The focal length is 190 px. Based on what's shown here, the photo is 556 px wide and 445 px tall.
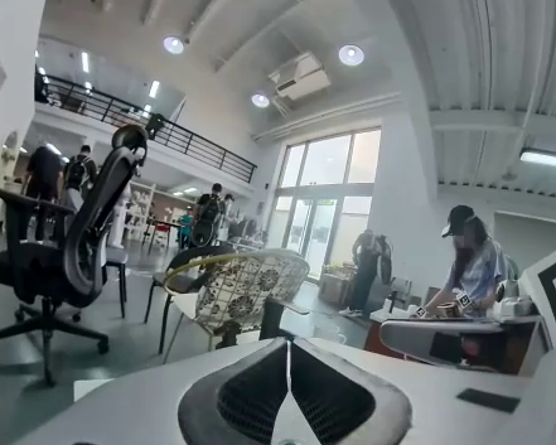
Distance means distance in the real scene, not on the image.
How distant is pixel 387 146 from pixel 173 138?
5278mm

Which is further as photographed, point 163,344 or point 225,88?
point 225,88

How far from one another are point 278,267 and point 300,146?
19.344ft

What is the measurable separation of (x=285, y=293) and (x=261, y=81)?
6.12 m

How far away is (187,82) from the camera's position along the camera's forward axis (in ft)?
14.90

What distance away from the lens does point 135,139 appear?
744mm

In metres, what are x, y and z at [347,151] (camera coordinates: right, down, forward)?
(1.768, -1.864, 4.697)

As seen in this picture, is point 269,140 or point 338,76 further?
point 269,140

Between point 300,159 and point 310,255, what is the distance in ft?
9.57

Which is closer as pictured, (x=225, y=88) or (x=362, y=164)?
(x=362, y=164)

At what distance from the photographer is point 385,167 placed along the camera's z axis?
363.4 centimetres

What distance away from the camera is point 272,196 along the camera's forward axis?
18.984 feet

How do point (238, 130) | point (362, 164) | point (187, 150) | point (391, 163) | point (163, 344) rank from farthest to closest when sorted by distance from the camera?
point (238, 130)
point (187, 150)
point (362, 164)
point (391, 163)
point (163, 344)

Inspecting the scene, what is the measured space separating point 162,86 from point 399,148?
6141mm

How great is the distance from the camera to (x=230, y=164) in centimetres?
587.0

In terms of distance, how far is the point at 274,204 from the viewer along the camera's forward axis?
5793 millimetres

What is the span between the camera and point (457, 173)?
7.621ft

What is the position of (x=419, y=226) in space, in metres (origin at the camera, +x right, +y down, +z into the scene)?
(2.532, 0.010, 2.951)

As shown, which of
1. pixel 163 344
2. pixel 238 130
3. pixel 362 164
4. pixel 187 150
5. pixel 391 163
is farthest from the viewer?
pixel 238 130

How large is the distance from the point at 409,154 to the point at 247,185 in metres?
4.61

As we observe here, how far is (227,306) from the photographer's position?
50.0cm

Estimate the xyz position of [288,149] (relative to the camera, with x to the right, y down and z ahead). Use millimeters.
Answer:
(313, -2384, 6087)

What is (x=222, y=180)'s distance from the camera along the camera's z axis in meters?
5.66
